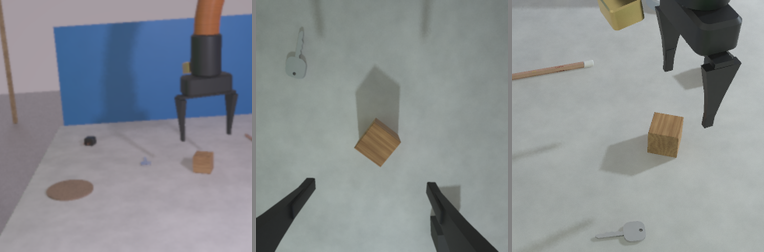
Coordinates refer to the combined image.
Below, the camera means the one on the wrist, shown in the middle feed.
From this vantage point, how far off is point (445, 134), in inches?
8.0
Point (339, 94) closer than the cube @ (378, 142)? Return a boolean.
False
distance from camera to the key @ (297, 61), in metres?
0.186
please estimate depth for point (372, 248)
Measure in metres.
0.239
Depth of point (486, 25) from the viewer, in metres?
0.180
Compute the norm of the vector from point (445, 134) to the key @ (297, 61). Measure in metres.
0.207
